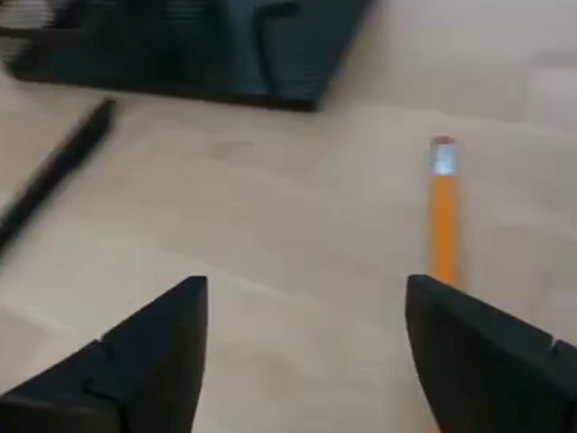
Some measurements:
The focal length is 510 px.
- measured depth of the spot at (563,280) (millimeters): 159
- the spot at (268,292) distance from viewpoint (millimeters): 177
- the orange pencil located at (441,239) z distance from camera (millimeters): 173
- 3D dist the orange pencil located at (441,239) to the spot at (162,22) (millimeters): 189
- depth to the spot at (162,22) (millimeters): 268
